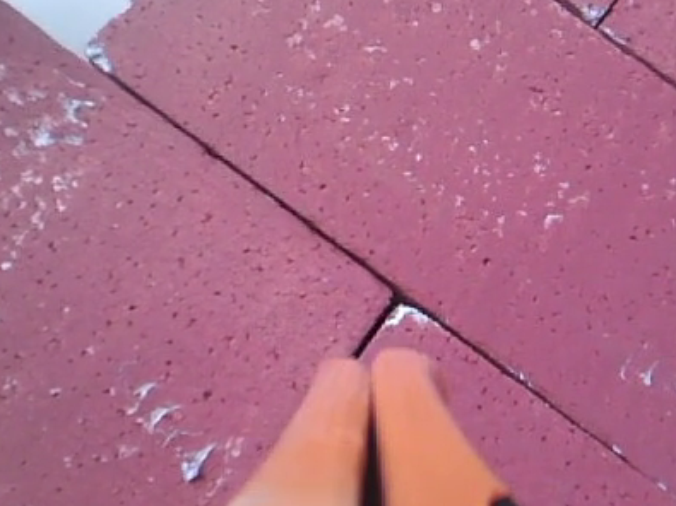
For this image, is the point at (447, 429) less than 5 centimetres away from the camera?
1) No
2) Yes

1) No

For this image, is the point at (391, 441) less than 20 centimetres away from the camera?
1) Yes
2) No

1) Yes

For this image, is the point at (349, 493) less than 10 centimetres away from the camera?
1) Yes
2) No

1) Yes

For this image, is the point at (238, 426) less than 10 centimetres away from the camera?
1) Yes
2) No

2) No

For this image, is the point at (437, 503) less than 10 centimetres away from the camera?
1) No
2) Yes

2) Yes

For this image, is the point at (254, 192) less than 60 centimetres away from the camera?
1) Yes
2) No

1) Yes

